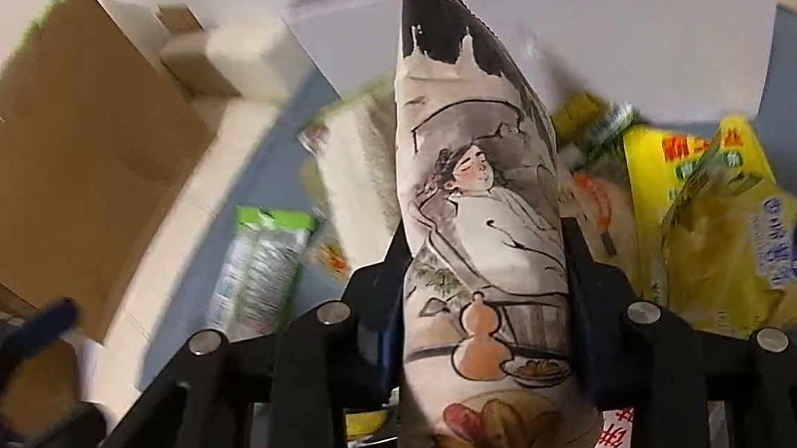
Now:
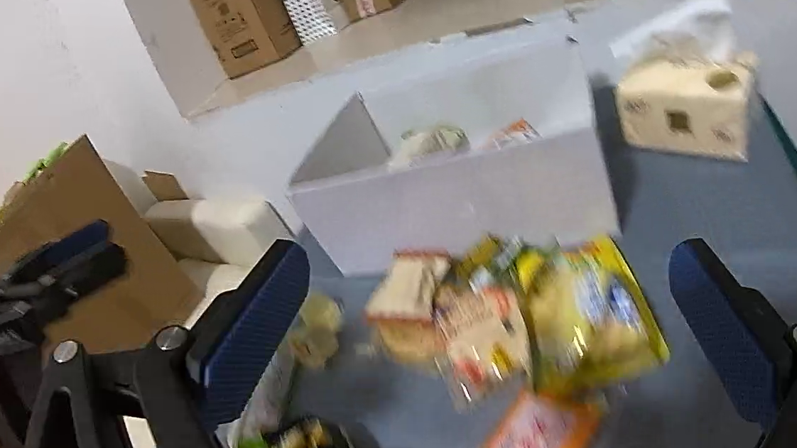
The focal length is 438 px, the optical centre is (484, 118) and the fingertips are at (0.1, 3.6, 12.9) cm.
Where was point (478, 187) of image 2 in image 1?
[581, 18]
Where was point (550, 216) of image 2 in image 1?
[673, 74]
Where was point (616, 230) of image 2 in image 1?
[755, 112]
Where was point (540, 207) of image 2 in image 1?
[663, 58]
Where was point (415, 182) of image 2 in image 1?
[489, 1]
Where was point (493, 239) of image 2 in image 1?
[593, 103]
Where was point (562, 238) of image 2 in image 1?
[683, 110]
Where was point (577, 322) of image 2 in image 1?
[745, 279]
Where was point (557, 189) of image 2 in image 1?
[698, 40]
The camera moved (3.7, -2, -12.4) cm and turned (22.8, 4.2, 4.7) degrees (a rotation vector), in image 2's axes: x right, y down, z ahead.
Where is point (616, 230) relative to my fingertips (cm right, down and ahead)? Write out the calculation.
Match in image 1: (755, 112)
Lens distortion: too large to triangulate
Depth by eye ~ 35.0 cm
Right of the camera ~ 11.2 cm
Down from the camera ~ 9.5 cm
Offset = (right, down, depth) - fingertips = (11.2, 9.5, 35.0) - (0.1, 3.6, 12.9) = (11.1, 5.9, 22.1) cm
Between the fingers? no
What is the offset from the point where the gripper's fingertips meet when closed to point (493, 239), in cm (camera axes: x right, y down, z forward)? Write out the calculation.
Match in image 1: (593, 103)
Lens distortion: small
Corrected for the turn = (593, 103) rotated by (-22.8, -4.2, -4.7) degrees = (571, 275)
Disparity in x = 571 - 493 = 78 px
Pixels from centre = 571 - 484 = 87 px
Depth = (focal length * move right - pixels from centre * move ahead) / disparity = (438 * 3.7 - 87 * (-12.4)) / 78 = (1620.6 - (-1078.8)) / 78 = 2699.4 / 78 = 34.6 cm
Right of the camera ~ 0.7 cm
Down from the camera ~ 9.8 cm
Offset = (right, down, depth) - fingertips = (0.7, 9.8, 34.6) - (0.1, 3.6, 12.9) = (0.6, 6.2, 21.7) cm
Between the fingers? no
